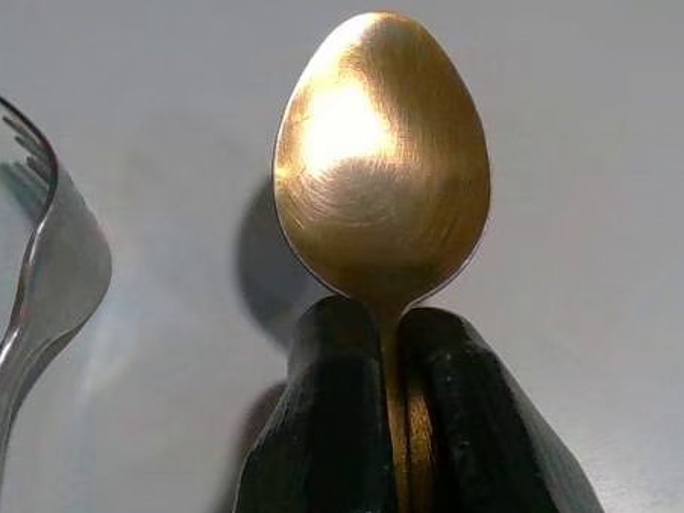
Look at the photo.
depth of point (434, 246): 11.5 cm
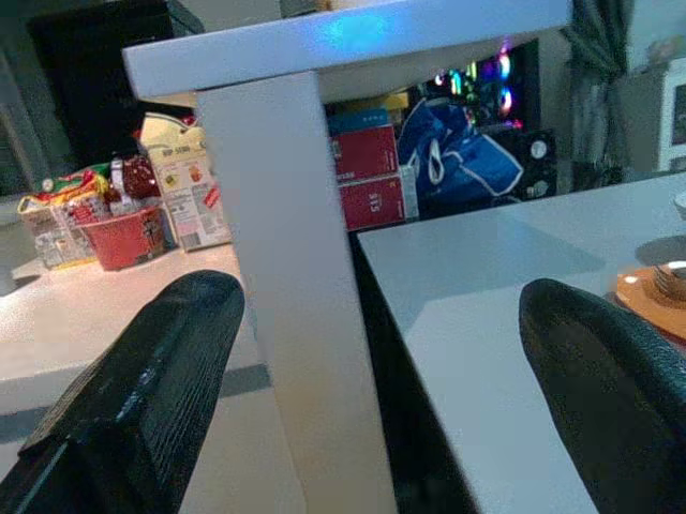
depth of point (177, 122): 69.1 cm
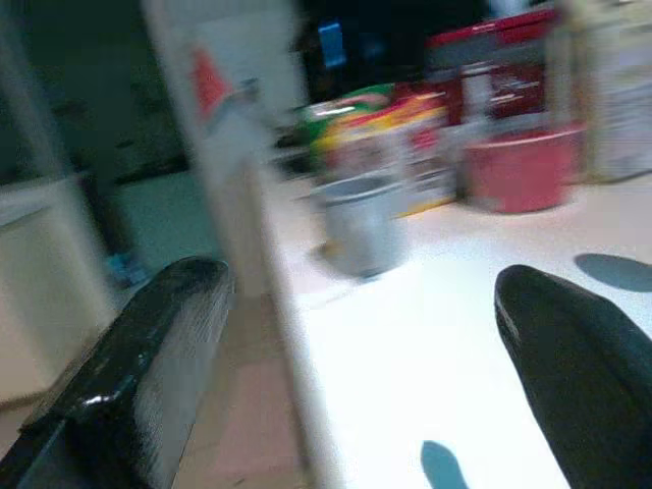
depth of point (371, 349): 28.3 cm
